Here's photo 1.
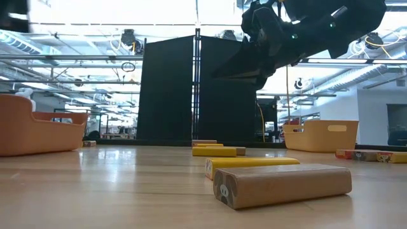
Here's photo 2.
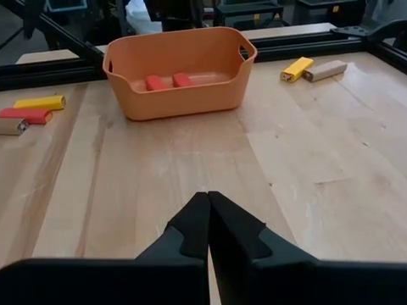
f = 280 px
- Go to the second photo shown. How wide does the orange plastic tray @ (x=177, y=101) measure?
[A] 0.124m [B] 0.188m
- B
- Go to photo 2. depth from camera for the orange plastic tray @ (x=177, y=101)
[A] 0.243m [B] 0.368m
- B
